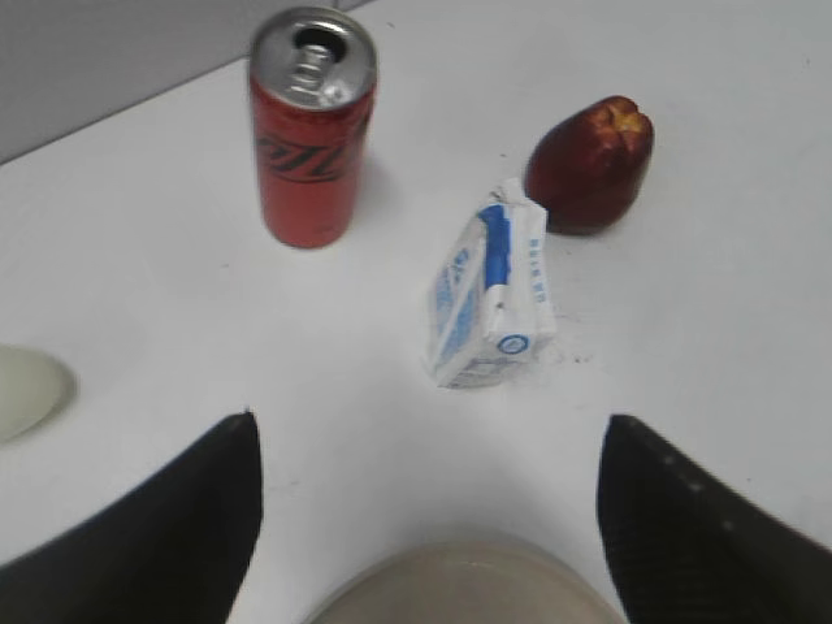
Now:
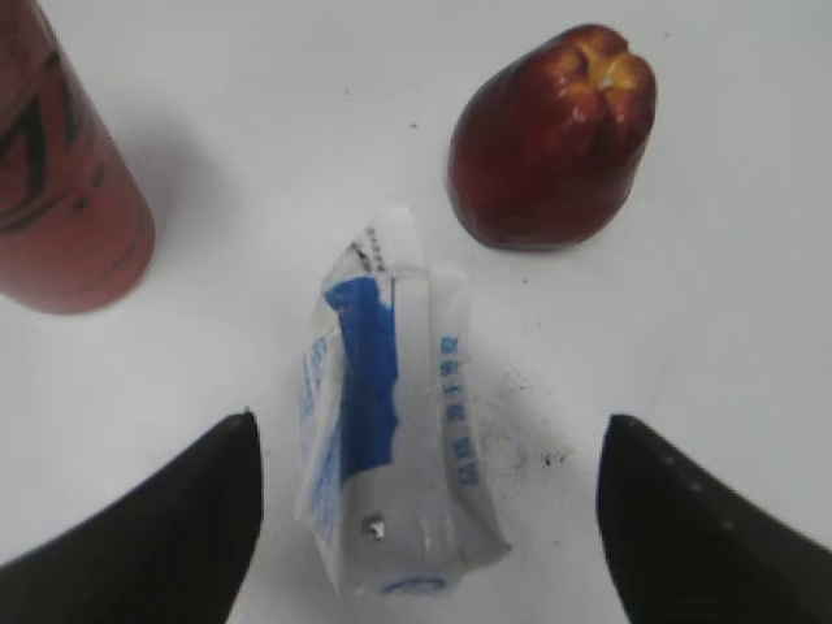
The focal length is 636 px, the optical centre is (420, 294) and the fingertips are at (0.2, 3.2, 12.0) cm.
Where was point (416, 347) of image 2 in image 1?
[520, 235]
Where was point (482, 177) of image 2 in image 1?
[546, 184]
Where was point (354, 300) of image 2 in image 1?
[492, 215]
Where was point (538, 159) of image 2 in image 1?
[581, 171]
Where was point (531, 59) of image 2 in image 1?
[581, 113]
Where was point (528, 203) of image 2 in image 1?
[574, 197]
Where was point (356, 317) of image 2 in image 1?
[492, 224]
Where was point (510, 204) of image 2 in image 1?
[562, 200]
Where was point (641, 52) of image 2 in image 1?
[645, 113]
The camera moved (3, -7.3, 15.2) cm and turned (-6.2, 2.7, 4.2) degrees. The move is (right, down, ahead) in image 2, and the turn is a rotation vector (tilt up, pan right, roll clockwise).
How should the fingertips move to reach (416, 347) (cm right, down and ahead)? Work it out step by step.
Match in image 1: (520, 235)
Lens distortion: small
With the camera's turn undone = (520, 235) rotated by (6.2, -2.7, -4.2) degrees = (484, 159)
Parallax in y = 159 - 347 = -188 px
Pixels from centre = 159 - 294 = -135 px
Depth = (focal length * move down - pixels from centre * move ahead) / parallax = (636 * (-7.3) - (-135) * 15.2) / (-188) = (-4642.8 - (-2052)) / (-188) = -2590.8 / (-188) = 13.8 cm
Right of the camera = (x - centre x) * depth / focal length = (416 - 420) * 13.8 / 636 = -0.1 cm
Down from the camera = (y - centre y) * depth / focal length = (347 - 294) * 13.8 / 636 = 1.2 cm
Offset = (right, down, depth) - fingertips = (-0.1, 1.2, 13.8) - (0.2, 3.2, 12.0) = (-0.3, -2.0, 1.8) cm
Would closing now pinch that exact spot? no
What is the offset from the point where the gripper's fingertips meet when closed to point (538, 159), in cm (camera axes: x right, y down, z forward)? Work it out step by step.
Match in image 1: (581, 171)
Lens distortion: small
With the camera's turn undone = (581, 171) rotated by (6.2, -2.7, -4.2) degrees = (541, 89)
Parallax in y = 89 - 159 = -70 px
Pixels from centre = 89 - 294 = -205 px
Depth = (focal length * move down - pixels from centre * move ahead) / parallax = (636 * (-7.3) - (-205) * 15.2) / (-70) = (-4642.8 - (-3116)) / (-70) = -1526.8 / (-70) = 21.8 cm
Right of the camera = (x - centre x) * depth / focal length = (538 - 420) * 21.8 / 636 = 4.0 cm
Down from the camera = (y - centre y) * depth / focal length = (159 - 294) * 21.8 / 636 = -4.6 cm
Offset = (right, down, depth) - fingertips = (4.0, -4.6, 21.8) - (0.2, 3.2, 12.0) = (3.8, -7.8, 9.8) cm
Would closing now pinch that exact spot? no
